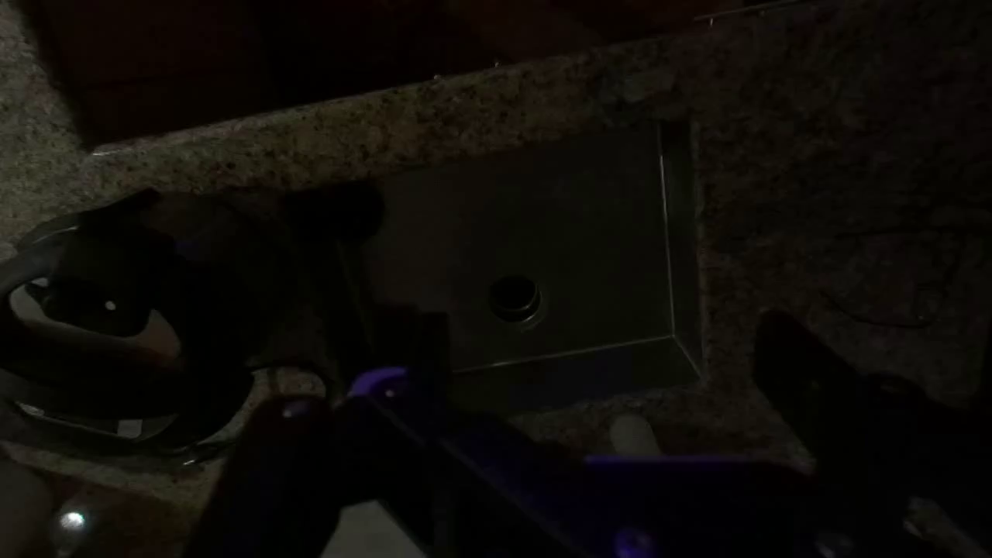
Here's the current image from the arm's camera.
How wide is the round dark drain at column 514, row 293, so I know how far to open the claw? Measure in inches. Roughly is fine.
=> Roughly 3 inches.
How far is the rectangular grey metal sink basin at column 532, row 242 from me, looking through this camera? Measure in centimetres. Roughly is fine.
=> Roughly 90 centimetres.
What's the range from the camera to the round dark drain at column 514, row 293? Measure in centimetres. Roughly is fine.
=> Roughly 95 centimetres.
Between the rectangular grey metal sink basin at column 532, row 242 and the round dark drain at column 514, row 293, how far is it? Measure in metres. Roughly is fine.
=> Roughly 0.10 metres.
